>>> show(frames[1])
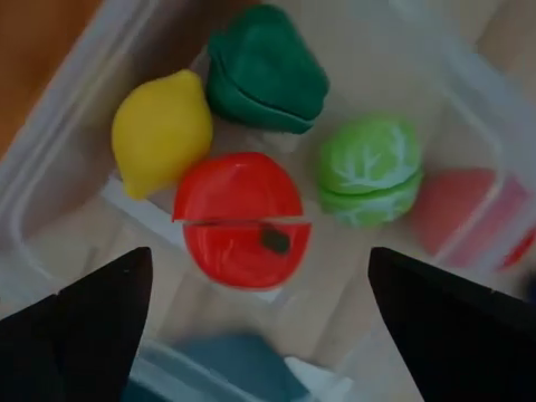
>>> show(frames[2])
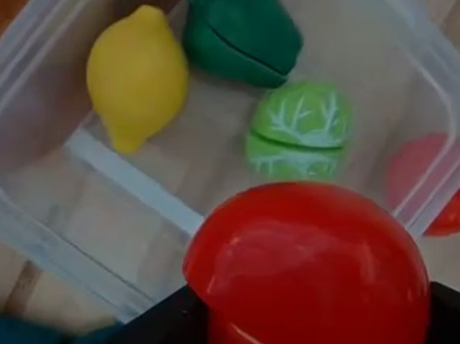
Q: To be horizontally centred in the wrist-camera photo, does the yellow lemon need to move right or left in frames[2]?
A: Right.
